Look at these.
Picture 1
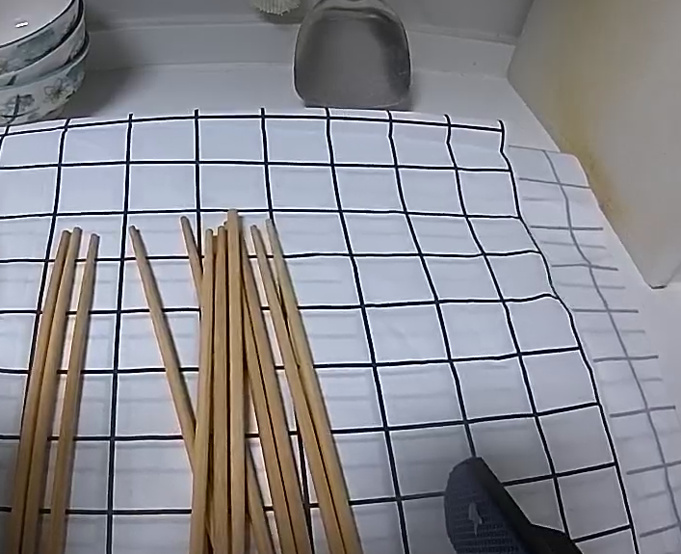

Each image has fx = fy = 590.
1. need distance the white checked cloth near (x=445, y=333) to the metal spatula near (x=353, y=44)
It's about 22.4 centimeters.
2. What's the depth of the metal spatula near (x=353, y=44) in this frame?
42.4 centimeters, roughly.
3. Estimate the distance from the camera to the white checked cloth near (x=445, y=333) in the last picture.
The depth is 35.3 centimeters.
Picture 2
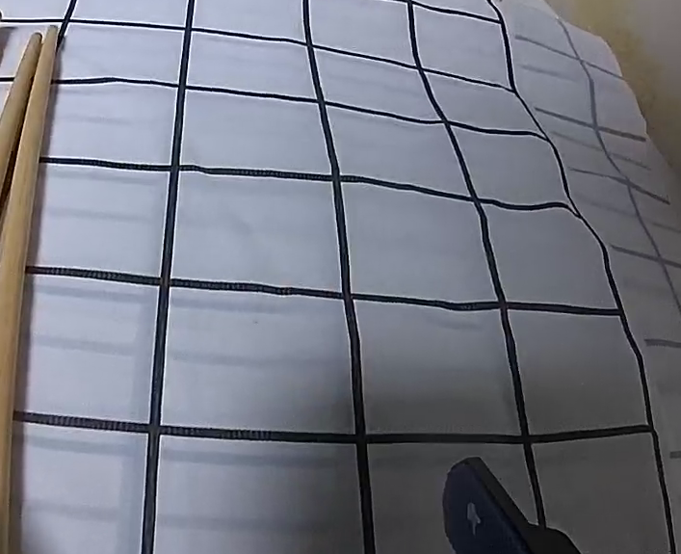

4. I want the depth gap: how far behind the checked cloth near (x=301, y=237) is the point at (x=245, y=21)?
About 5.6 centimeters further away.
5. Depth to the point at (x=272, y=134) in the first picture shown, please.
About 41.3 centimeters from the camera.
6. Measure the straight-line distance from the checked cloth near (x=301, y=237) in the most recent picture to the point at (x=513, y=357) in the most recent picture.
Around 6.8 centimeters, point to point.
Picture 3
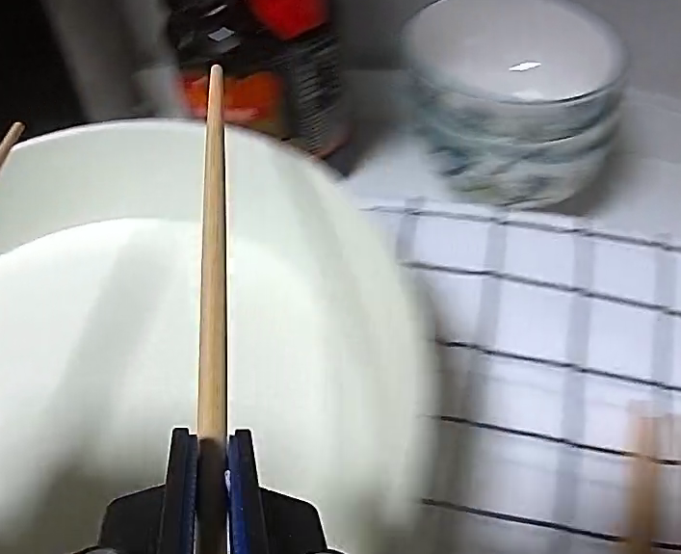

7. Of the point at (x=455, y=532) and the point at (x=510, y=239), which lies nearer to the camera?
The point at (x=455, y=532), I think.
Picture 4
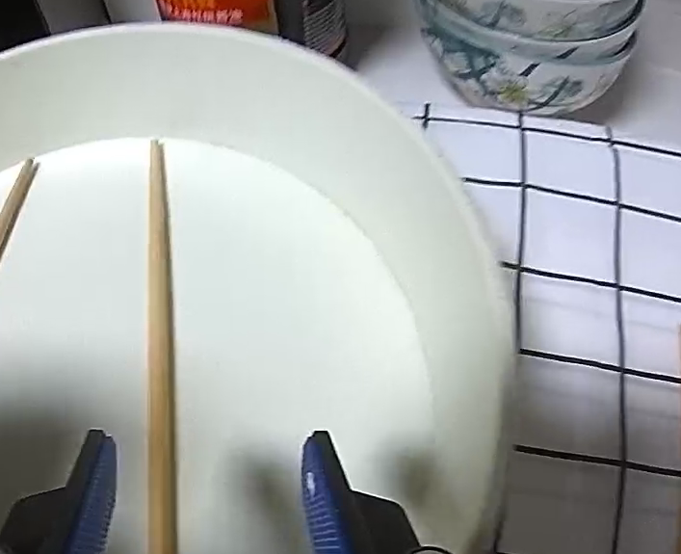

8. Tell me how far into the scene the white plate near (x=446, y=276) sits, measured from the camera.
The white plate near (x=446, y=276) sits about 17.2 centimeters away.
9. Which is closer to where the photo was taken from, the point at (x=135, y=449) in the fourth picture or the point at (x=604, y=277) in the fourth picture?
The point at (x=135, y=449) in the fourth picture, I think.
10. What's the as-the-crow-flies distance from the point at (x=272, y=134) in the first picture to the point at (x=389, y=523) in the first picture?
~27.1 centimeters
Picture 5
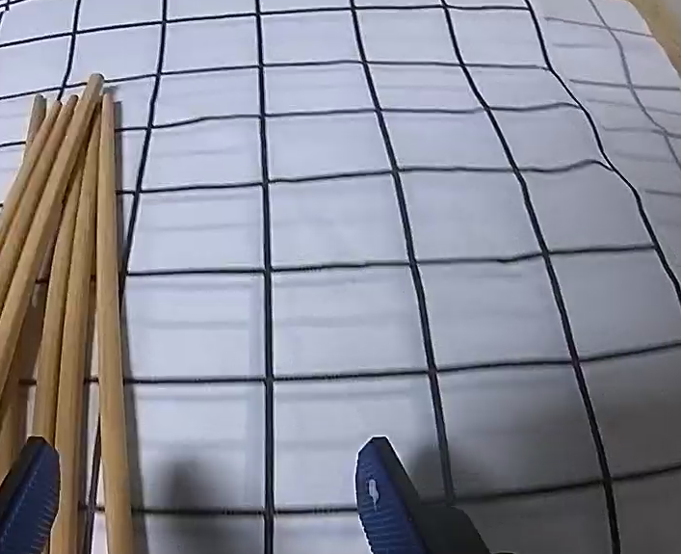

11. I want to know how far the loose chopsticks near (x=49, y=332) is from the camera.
Close to 16.5 centimeters.
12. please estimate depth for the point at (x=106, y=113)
23.1 centimeters from the camera.
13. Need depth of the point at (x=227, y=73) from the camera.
The camera is 25.4 centimeters from the point at (x=227, y=73).
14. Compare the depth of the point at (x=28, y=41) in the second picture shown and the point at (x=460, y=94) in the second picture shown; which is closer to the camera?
The point at (x=28, y=41) in the second picture shown is closest.
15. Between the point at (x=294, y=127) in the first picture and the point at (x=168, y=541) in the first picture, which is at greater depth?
The point at (x=294, y=127) in the first picture, by depth.
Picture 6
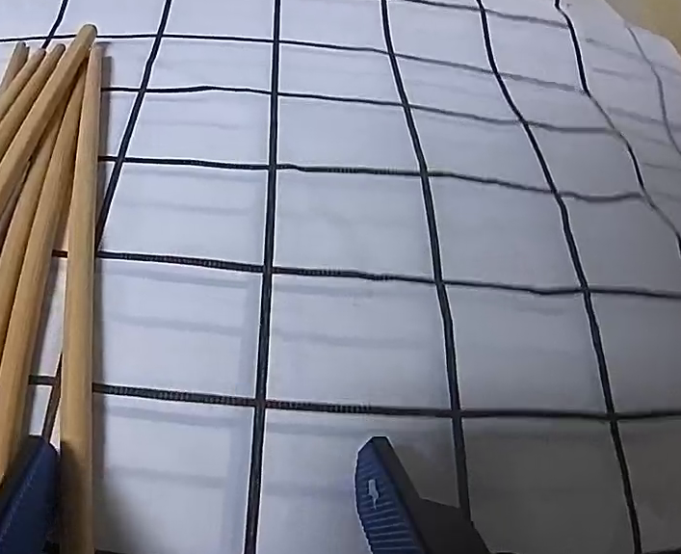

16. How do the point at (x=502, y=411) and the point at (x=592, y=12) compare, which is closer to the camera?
The closer one is the point at (x=502, y=411).
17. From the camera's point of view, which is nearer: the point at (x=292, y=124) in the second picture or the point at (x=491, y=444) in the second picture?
The point at (x=491, y=444) in the second picture is closer.
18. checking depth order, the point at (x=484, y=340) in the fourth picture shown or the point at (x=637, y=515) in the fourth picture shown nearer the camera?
The point at (x=484, y=340) in the fourth picture shown, by the look of it.
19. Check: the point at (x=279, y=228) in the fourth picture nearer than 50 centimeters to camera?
yes
